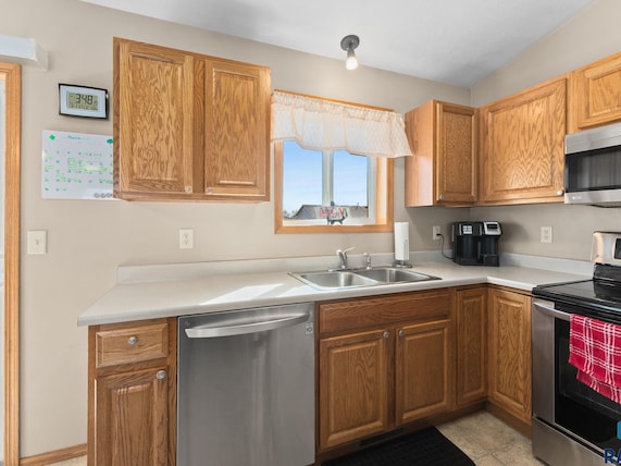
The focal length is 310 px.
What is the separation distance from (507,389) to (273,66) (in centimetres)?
255

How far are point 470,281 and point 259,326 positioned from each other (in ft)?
4.46

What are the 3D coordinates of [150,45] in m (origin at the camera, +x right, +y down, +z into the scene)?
(-0.79, -0.92, 1.52)

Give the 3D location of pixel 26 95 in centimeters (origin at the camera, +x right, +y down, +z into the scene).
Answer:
(-148, -72, 160)

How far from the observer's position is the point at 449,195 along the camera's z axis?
7.75 feet

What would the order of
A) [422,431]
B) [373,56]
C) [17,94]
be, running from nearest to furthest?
[17,94] < [422,431] < [373,56]

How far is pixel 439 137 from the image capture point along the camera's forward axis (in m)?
2.33

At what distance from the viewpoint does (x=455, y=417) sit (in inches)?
80.6

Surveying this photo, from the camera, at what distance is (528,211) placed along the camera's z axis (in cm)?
243

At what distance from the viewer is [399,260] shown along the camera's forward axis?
2.43 meters

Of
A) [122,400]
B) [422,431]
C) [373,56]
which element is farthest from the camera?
[373,56]

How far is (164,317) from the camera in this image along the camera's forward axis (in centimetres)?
129

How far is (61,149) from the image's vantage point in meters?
1.64

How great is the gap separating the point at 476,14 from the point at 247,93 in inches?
62.8

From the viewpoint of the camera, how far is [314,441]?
1.55 metres

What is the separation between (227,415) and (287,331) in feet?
1.44

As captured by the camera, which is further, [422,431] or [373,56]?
[373,56]

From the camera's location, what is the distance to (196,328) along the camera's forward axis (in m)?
1.31

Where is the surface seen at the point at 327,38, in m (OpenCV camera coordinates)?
(0.12, -1.31, 2.11)

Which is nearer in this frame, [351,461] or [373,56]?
[351,461]

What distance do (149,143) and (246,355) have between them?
3.71 feet

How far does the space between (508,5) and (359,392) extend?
2512 mm

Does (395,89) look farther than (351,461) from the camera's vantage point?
Yes
